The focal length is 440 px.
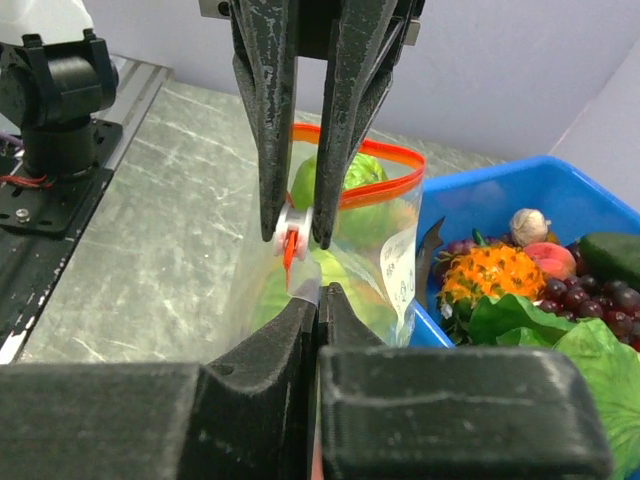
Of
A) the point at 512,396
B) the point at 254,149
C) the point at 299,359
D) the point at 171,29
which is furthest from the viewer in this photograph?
the point at 171,29

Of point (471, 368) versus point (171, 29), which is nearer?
point (471, 368)

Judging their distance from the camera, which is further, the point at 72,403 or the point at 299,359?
the point at 299,359

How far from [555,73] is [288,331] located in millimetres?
801

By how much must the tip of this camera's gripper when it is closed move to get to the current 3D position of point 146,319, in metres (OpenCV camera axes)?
(-0.150, 0.051, 0.231)

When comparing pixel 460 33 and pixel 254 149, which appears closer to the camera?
pixel 254 149

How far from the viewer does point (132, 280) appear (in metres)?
0.405

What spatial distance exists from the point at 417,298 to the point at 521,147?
0.544 m

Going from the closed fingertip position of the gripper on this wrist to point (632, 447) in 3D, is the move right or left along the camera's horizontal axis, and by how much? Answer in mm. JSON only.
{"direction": "right", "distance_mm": 202}

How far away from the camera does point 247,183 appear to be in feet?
1.803

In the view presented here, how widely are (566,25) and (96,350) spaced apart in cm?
77.5

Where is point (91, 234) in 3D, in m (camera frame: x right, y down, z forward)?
(-0.222, -0.005, 0.431)

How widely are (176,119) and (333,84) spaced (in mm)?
552

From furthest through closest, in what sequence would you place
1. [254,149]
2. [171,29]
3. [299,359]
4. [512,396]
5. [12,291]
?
[171,29]
[254,149]
[12,291]
[299,359]
[512,396]

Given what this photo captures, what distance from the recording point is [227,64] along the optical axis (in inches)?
27.34

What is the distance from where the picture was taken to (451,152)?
2.510ft

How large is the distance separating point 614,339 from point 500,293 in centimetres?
10.6

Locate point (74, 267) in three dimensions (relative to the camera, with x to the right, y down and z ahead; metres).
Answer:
(-0.221, 0.025, 0.399)

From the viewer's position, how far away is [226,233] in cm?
47.8

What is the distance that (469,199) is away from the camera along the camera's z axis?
0.472 m

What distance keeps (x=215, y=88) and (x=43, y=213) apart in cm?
38.5

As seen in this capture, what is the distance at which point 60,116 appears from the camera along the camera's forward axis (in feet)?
1.284

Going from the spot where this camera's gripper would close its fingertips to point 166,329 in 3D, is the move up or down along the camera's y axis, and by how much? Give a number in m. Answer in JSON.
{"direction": "down", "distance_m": 0.059}

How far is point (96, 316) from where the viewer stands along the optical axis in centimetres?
37.1

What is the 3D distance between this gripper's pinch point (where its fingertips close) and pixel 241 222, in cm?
36.0

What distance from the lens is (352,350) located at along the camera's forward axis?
0.117 feet

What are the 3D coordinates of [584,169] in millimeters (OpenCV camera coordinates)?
(468, -125, 742)
